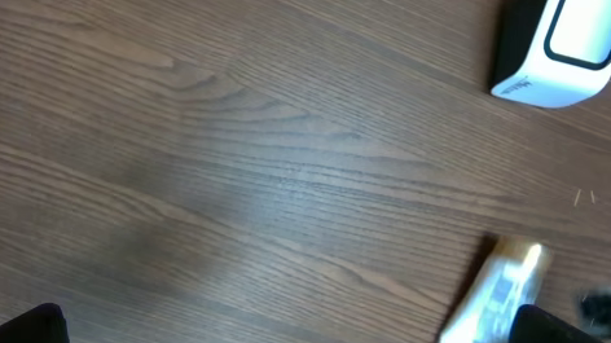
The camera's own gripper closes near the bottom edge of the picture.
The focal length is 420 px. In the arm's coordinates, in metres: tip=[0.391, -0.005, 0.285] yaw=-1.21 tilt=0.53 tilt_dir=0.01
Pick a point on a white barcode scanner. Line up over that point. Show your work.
White barcode scanner: pixel (574, 9)
Where the gripper would land: (216, 228)
Error right in the picture ≈ 0.299 m
Error up in the picture ≈ 0.193 m
Picture right, in the arm's axes = (cos(yaw), sin(yaw)) = (cos(-1.21), sin(-1.21)) = (0.353, -0.936)
Picture up, in the arm's axes = (-sin(yaw), cos(yaw)) = (0.936, 0.353)
Move = error right × picture right + error up × picture up = 0.299 × (0.353, -0.936) + 0.193 × (0.936, 0.353) = (0.286, -0.212) m
Target = tip + move = (0.391, -0.005) + (0.286, -0.212) = (0.677, -0.217) m
Distance to move = √(0.286² + (-0.212)²) = 0.356 m
Lined up to begin with (within 0.02 m)? 0.356 ≥ 0.02, so no
